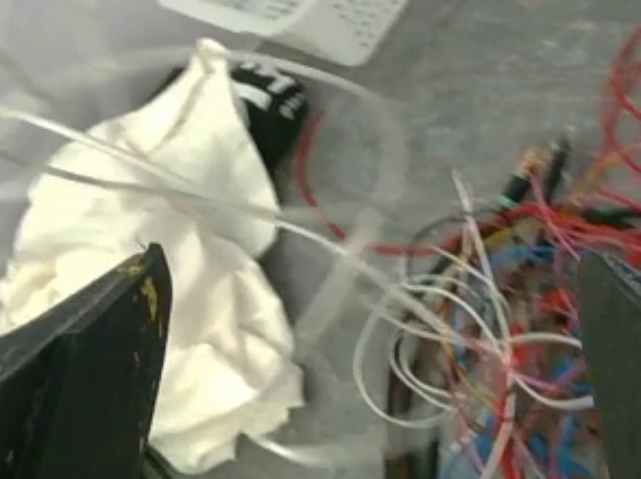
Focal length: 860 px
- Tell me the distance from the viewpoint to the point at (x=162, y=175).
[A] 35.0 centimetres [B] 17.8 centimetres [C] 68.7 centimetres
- C
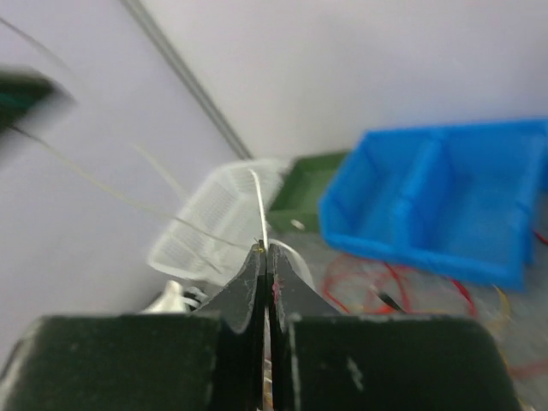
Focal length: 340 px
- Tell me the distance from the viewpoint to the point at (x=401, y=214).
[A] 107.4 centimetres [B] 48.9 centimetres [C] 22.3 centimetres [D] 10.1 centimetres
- B
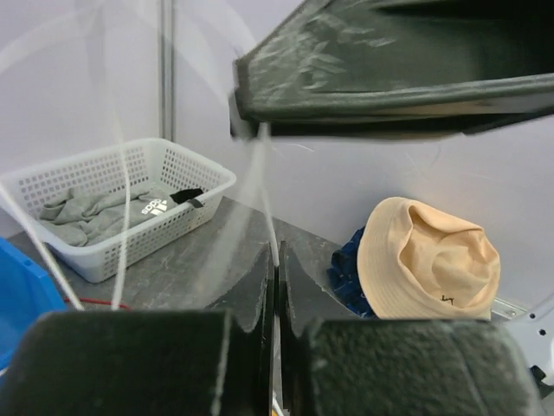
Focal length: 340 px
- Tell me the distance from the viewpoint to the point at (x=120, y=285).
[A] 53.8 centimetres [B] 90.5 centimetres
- A
